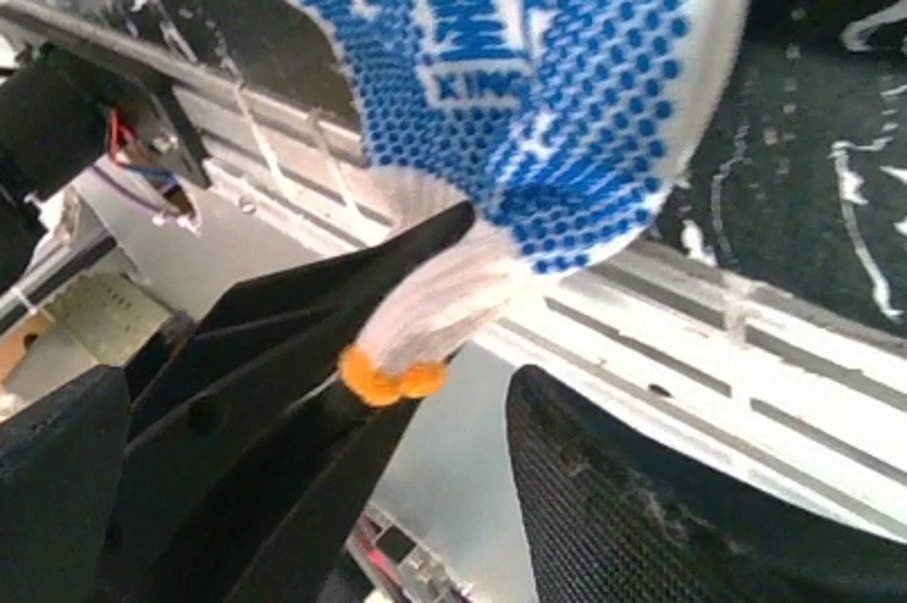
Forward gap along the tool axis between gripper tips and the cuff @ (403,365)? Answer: About 22 mm, forward only.
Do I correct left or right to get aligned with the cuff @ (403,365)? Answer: For the cuff @ (403,365), it's right.
